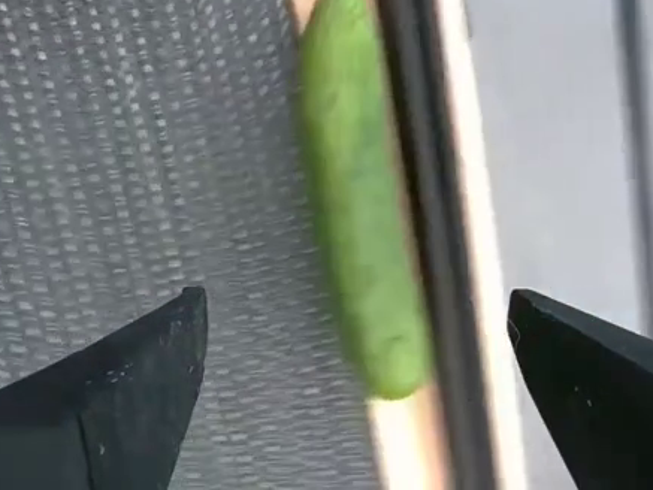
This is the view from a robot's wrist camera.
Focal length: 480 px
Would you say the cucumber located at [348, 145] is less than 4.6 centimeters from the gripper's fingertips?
No

